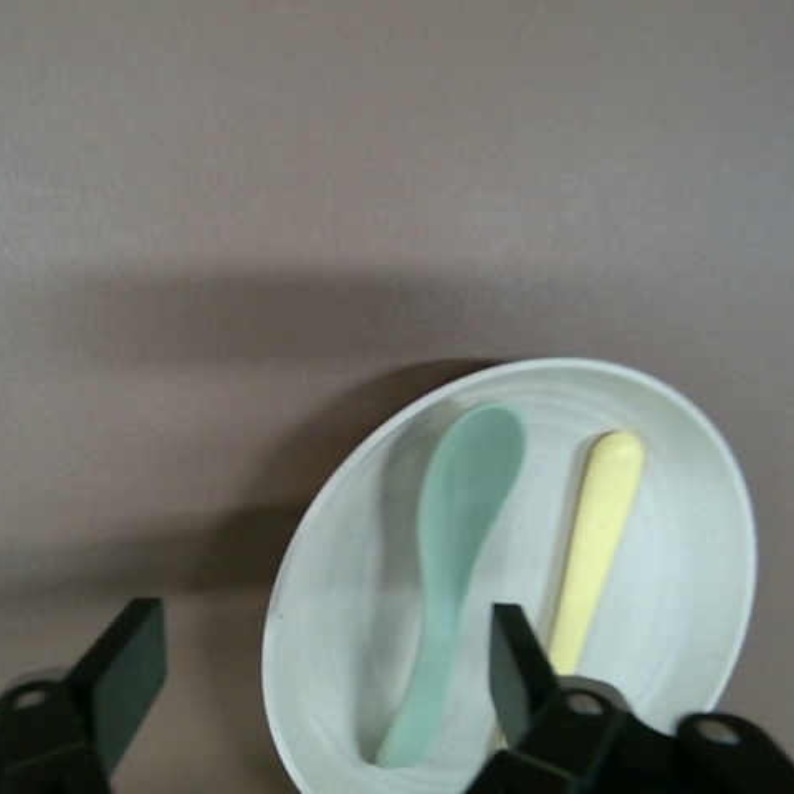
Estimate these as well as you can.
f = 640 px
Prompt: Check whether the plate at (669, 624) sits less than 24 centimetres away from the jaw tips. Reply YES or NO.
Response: YES

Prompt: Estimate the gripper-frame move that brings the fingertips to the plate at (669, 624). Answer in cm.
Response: Move the gripper 14.1 centimetres to the right, 4.3 centimetres down and 10.9 centimetres forward.

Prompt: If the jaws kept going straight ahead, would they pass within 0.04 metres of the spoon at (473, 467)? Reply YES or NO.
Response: NO

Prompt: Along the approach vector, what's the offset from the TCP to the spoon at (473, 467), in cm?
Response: The spoon at (473, 467): 6.4 centimetres.

